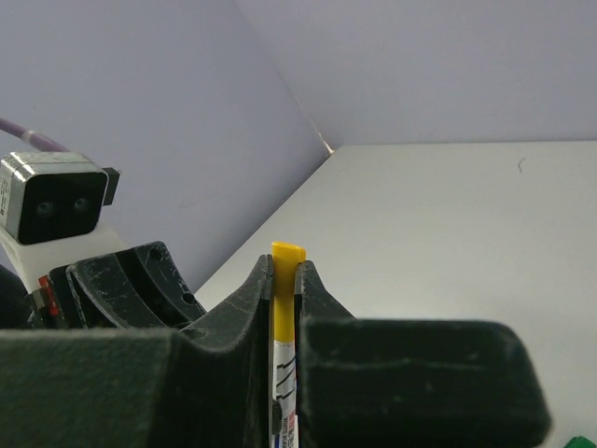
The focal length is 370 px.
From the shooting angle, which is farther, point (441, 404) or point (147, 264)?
point (147, 264)

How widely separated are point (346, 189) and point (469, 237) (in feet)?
1.047

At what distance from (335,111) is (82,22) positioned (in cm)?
52.8

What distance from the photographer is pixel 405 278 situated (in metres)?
0.509

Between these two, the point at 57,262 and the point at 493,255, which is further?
the point at 493,255

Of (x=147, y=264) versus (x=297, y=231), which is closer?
(x=147, y=264)

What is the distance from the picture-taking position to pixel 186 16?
0.757m

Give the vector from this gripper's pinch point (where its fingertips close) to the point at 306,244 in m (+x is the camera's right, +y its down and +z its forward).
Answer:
(0.005, 0.027, 0.556)

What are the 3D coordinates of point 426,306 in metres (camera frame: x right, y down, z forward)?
(0.151, 0.106, 0.455)

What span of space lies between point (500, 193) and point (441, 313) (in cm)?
21.4

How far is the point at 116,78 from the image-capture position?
702 mm

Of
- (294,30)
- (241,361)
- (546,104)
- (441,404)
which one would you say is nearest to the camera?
(441,404)

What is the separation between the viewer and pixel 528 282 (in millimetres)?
408

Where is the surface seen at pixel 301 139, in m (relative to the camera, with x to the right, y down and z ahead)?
(-0.010, -0.214, 0.963)

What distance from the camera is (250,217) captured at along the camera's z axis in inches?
35.88

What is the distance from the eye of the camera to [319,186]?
854 mm

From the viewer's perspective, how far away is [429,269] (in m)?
0.498

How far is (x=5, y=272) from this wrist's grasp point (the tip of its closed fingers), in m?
0.198

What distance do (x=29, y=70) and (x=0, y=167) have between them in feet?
1.984

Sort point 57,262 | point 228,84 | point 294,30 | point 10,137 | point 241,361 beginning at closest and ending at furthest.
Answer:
point 241,361, point 57,262, point 10,137, point 294,30, point 228,84

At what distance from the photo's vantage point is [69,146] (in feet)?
2.218

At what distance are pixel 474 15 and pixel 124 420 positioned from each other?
0.604 meters

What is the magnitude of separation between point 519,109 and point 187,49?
64.3cm

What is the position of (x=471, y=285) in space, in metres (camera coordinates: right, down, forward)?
(0.201, 0.077, 0.443)

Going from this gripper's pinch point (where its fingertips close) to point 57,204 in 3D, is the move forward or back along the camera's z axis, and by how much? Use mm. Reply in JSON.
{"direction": "forward", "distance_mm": 36}

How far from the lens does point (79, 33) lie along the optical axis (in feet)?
2.161

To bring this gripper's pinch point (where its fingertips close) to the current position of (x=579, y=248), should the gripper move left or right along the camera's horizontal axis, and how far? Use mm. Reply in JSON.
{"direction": "right", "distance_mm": 308}
